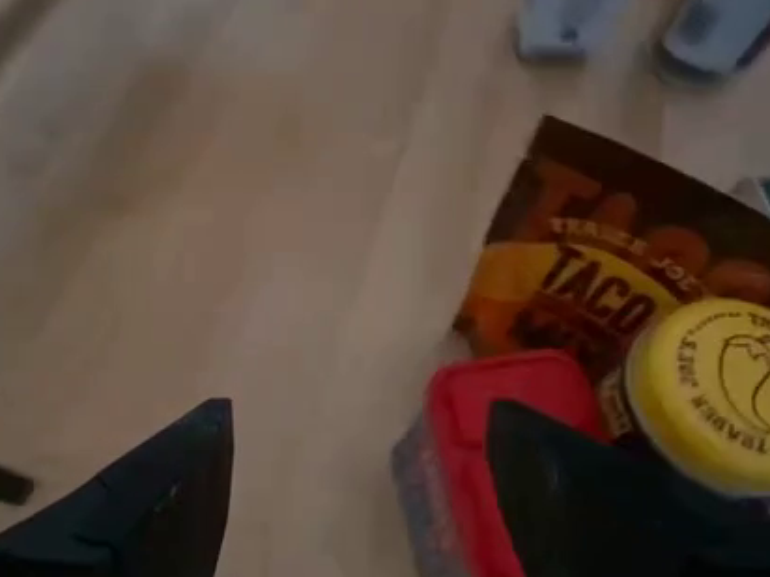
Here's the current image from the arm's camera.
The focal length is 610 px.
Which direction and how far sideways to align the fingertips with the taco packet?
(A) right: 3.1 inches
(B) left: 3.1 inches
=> A
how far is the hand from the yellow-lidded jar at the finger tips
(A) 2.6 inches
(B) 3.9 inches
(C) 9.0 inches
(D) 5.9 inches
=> B
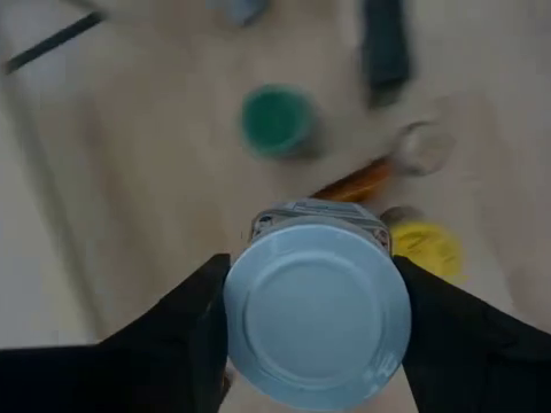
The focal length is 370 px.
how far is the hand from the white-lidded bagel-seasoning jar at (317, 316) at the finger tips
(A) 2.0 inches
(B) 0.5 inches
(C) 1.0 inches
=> C
